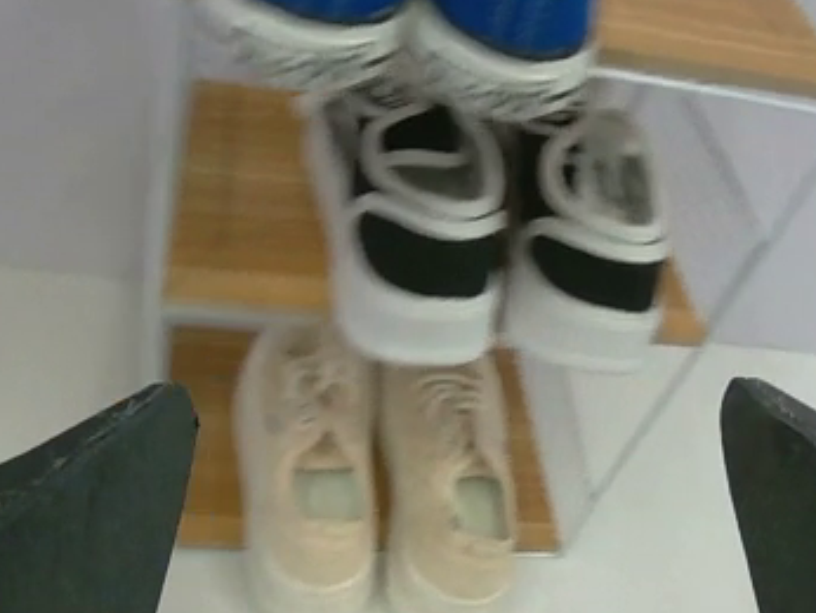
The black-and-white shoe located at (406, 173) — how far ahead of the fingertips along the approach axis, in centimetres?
In the pointing direction, the distance still to close between the jaws and the black-and-white shoe located at (406, 173) is 22.5 cm.
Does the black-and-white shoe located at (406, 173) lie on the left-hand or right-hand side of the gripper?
In this image, the black-and-white shoe located at (406, 173) sits on the gripper's left.
